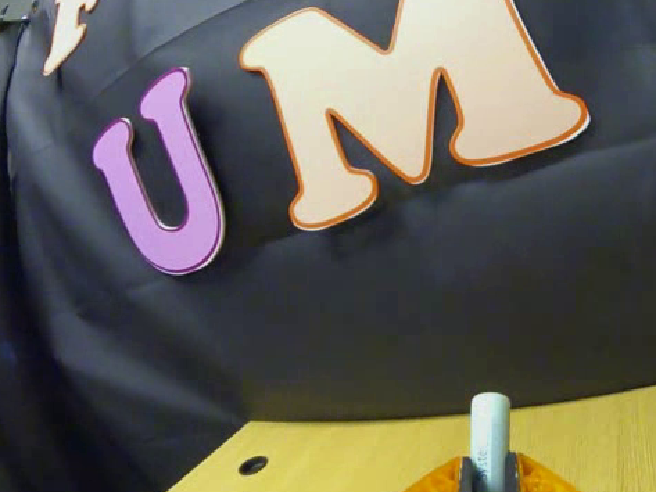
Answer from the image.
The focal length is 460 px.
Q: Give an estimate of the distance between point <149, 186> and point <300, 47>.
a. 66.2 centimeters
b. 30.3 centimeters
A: b. 30.3 centimeters
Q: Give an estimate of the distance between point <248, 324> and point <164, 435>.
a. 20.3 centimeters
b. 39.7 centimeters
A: b. 39.7 centimeters
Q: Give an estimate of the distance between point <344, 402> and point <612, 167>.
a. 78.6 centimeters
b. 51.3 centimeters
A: b. 51.3 centimeters
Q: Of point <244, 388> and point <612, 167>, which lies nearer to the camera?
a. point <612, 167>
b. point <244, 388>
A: a. point <612, 167>
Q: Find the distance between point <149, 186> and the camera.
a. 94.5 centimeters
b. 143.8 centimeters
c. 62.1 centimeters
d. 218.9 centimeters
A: c. 62.1 centimeters
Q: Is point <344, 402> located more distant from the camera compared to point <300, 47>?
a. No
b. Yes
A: b. Yes
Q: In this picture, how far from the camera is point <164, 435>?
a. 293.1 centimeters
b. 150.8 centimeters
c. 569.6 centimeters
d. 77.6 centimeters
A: d. 77.6 centimeters
